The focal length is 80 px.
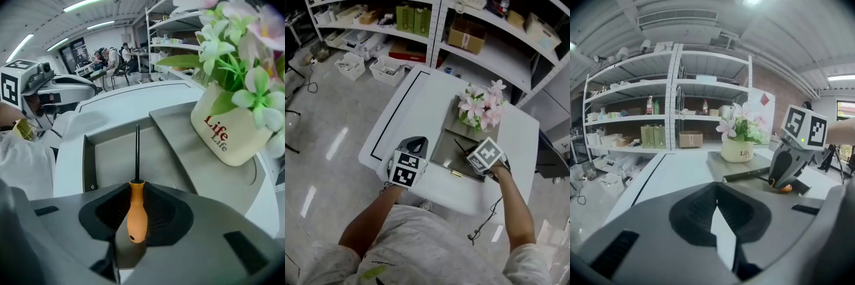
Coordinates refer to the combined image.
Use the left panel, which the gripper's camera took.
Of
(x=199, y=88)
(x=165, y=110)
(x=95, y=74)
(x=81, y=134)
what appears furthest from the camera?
(x=95, y=74)

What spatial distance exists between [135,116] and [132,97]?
11.3 cm

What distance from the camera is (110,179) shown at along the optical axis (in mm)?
138

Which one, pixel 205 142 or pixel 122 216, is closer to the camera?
pixel 122 216

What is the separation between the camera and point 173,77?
129.6cm

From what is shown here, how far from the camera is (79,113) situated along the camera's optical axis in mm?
266

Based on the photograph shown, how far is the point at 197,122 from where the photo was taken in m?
0.121

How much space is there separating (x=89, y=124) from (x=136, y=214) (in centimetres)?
25.4

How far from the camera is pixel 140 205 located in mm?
98

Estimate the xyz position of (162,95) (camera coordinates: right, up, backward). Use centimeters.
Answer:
(7.7, 17.2, -28.8)

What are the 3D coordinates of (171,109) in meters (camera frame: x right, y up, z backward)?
(0.060, 0.068, -0.164)

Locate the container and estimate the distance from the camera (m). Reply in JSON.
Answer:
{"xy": [114, 156], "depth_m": 0.162}

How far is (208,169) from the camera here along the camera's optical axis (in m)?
0.097

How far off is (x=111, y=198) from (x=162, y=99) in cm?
30.4

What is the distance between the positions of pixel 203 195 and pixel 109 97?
1.298 ft

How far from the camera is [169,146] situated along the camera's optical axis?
16.7cm

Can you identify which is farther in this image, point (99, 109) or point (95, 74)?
point (95, 74)

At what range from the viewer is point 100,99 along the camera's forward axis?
305 mm
